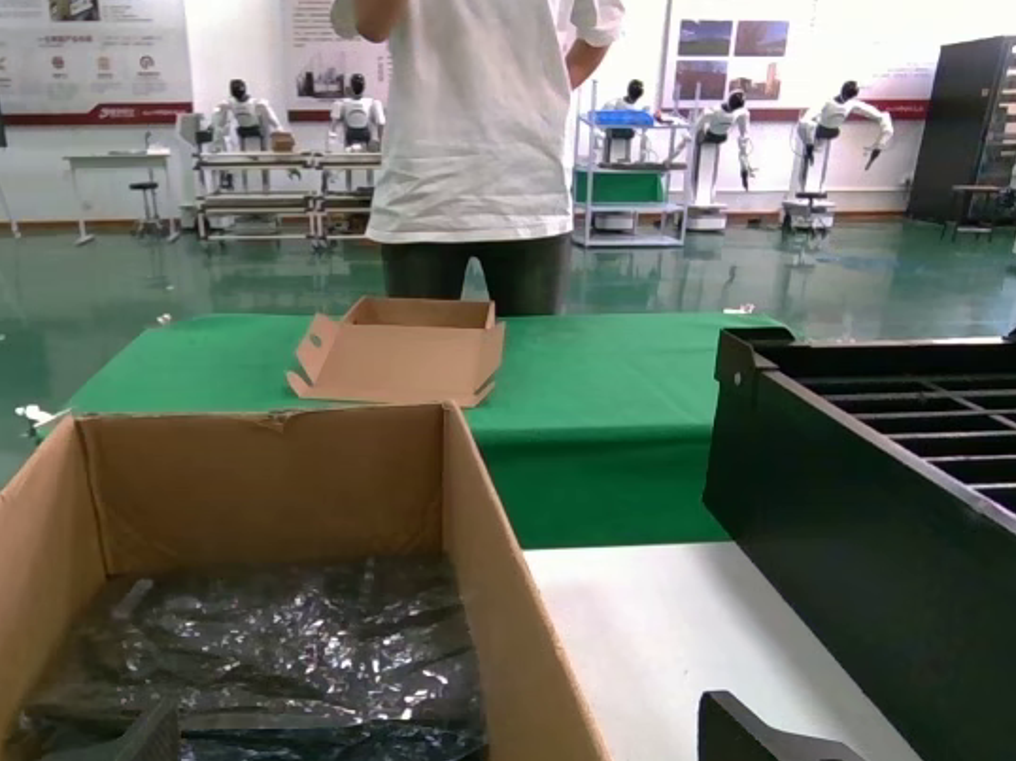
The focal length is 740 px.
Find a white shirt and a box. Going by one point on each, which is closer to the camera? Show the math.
White shirt: pixel (480, 89), depth ≈ 129.7 cm
Box: pixel (395, 350), depth ≈ 114.3 cm
Compare the depths: 114.3 < 129.7
Closer: box
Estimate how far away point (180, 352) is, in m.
1.231
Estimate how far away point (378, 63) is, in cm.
800.3
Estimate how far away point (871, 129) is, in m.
7.900
